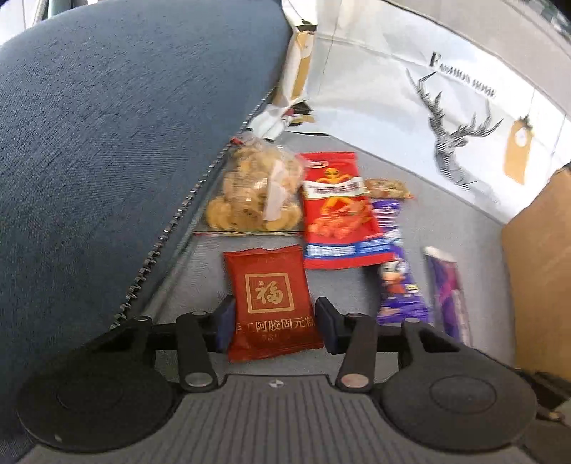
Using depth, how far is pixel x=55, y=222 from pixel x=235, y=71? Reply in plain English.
Going straight from pixel x=55, y=222 to pixel x=235, y=71 covers 6.5 in.
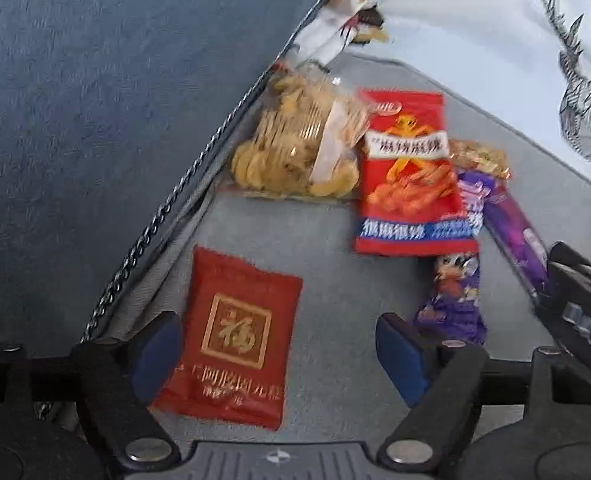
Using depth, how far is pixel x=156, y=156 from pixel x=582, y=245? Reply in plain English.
Going straight from pixel x=156, y=156 to pixel x=582, y=245 covers 11.6 in.
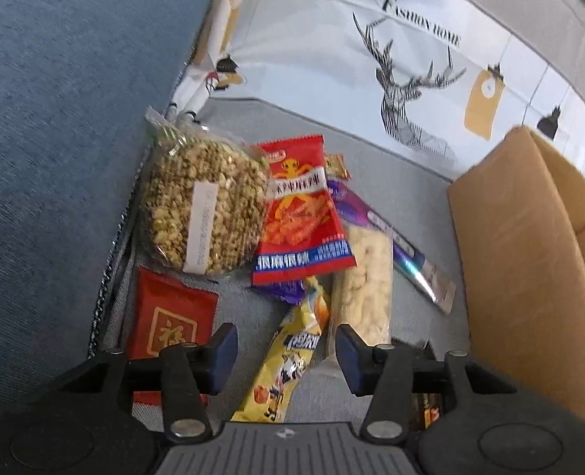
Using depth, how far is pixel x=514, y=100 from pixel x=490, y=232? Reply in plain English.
Going straight from pixel x=514, y=100 to pixel x=490, y=232 covers 13.1 in.
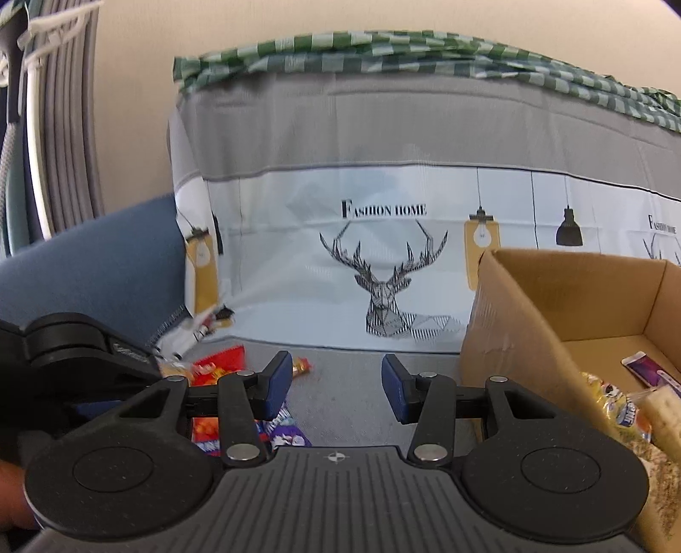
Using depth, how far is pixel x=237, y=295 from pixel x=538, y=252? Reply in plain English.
Going straight from pixel x=237, y=295 to pixel x=538, y=252 covers 15.9 in.
